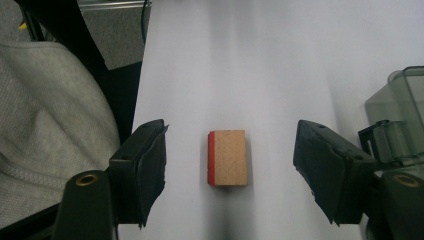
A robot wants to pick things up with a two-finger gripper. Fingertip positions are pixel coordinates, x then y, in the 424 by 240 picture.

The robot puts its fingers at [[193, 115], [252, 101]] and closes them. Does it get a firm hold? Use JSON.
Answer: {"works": false, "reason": "misses"}

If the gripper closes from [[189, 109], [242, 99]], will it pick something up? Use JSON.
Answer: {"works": false, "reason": "misses"}

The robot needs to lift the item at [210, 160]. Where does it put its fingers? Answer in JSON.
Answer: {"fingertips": [[193, 160], [262, 159]]}

